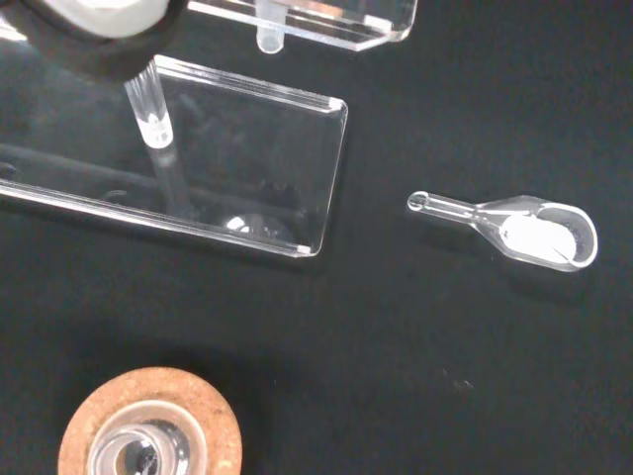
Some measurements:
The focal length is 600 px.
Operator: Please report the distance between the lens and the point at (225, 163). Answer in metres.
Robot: 0.334
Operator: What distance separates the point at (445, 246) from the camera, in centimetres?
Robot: 33.8
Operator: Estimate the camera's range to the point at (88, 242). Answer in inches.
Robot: 12.3
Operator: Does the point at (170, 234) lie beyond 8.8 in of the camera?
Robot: yes
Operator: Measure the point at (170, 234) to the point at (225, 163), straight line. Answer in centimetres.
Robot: 4.9
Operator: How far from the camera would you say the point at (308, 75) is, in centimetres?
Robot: 35.7
